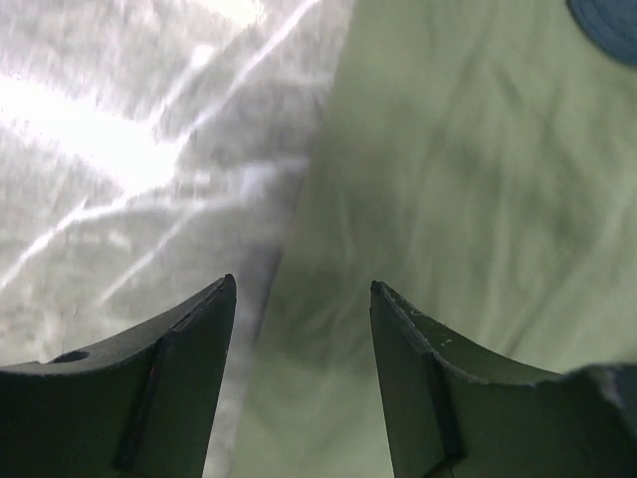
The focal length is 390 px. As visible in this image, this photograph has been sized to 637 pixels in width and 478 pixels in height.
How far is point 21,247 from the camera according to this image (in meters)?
0.142

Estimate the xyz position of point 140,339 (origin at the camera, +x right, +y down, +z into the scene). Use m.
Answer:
(-0.040, 0.022, 0.087)

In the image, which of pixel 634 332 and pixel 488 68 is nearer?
pixel 488 68

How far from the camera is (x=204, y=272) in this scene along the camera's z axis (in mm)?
158

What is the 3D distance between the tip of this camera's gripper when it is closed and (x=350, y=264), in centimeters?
2.9

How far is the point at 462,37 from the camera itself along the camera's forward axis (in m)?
0.137

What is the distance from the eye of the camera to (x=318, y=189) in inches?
5.98

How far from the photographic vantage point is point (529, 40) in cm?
14.2

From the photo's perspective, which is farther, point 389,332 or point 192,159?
point 192,159

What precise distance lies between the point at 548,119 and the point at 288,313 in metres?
0.135

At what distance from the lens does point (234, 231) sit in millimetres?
153

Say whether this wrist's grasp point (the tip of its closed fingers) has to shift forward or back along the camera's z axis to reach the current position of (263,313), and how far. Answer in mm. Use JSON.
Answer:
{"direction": "forward", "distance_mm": 21}

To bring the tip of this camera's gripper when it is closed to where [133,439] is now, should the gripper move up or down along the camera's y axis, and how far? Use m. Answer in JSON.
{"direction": "down", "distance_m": 0.019}

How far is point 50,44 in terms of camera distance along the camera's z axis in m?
0.118

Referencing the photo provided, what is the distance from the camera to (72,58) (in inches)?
4.74

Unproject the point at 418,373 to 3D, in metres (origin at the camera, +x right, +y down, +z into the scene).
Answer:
(0.021, 0.027, 0.080)

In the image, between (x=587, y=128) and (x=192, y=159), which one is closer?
(x=192, y=159)

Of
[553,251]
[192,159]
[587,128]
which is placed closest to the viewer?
[192,159]

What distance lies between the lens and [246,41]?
0.127m

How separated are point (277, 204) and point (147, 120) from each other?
5.4cm

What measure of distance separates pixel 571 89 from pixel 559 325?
0.398 feet

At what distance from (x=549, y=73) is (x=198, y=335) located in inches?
6.19

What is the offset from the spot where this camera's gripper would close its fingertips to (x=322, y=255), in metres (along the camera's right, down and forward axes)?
(0.008, -0.012, 0.014)

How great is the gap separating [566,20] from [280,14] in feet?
0.344

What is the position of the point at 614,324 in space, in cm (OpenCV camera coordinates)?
(16.4, 4.5, 21.2)

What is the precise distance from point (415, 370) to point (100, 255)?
12.5 cm

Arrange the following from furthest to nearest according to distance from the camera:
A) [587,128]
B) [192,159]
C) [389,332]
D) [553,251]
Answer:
[553,251], [587,128], [192,159], [389,332]
